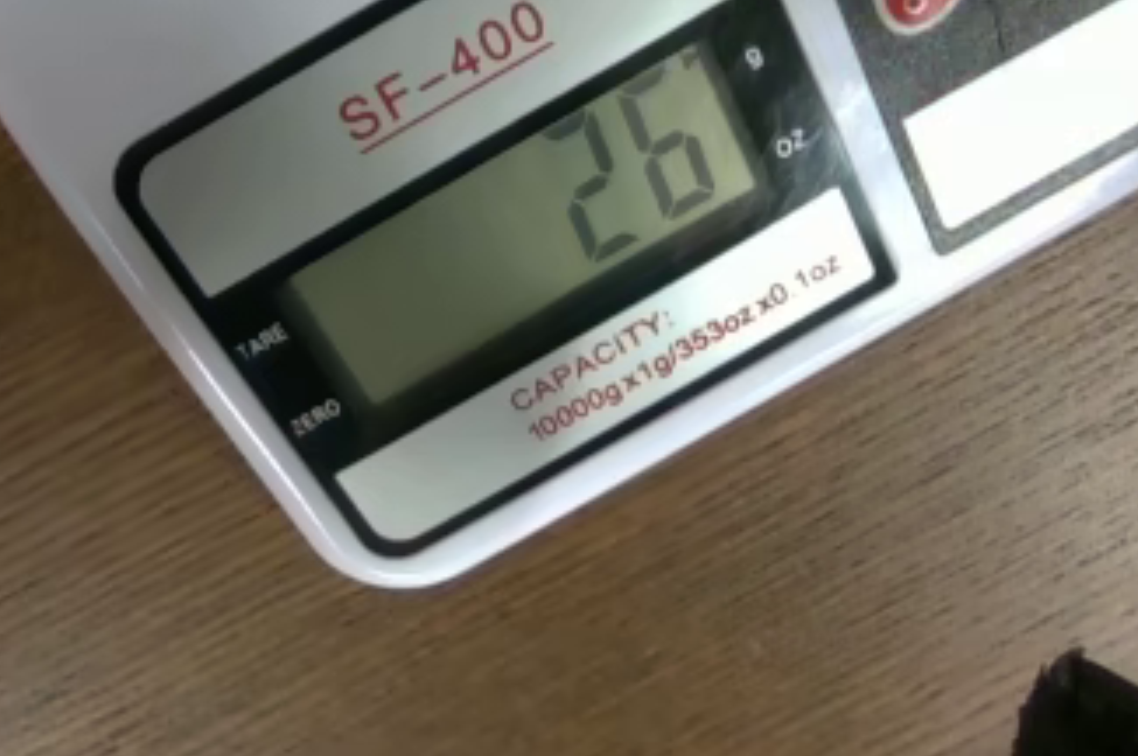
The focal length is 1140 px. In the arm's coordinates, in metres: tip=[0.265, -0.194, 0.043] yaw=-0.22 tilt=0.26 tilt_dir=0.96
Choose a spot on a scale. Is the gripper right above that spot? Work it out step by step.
Scale: pixel (561, 26)
Spot straight below the gripper: (466, 532)
Offset right in the picture: about 0.009 m
Offset up in the picture: about 0.056 m
Picture right, in the arm's axes = (cos(yaw), sin(yaw)) = (cos(-0.22), sin(-0.22)) = (0.976, -0.218)
Picture up, in the arm's axes = (-sin(yaw), cos(yaw)) = (0.218, 0.976)
Move = offset right * picture right + offset up * picture up = 0.009 * (0.976, -0.218) + 0.056 * (0.218, 0.976) = (0.021, 0.053) m
Target = tip + move = (0.265, -0.194) + (0.021, 0.053) = (0.286, -0.141) m
Distance to move = sqrt(0.021^2 + 0.053^2) = 0.057 m
Lined up (within 0.02 m)? 0.057 >= 0.02, so no
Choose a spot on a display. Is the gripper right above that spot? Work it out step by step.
Display: pixel (632, 169)
Spot straight below the gripper: (466, 532)
Offset right in the picture: about 0.017 m
Offset up in the picture: about 0.042 m
Picture right, in the arm's axes = (cos(yaw), sin(yaw)) = (cos(-0.22), sin(-0.22)) = (0.976, -0.218)
Picture up, in the arm's axes = (-sin(yaw), cos(yaw)) = (0.218, 0.976)
Move = offset right * picture right + offset up * picture up = 0.017 * (0.976, -0.218) + 0.042 * (0.218, 0.976) = (0.026, 0.037) m
Target = tip + move = (0.265, -0.194) + (0.026, 0.037) = (0.291, -0.157) m
Distance to move = sqrt(0.026^2 + 0.037^2) = 0.045 m
Lined up (within 0.02 m)? 0.045 >= 0.02, so no
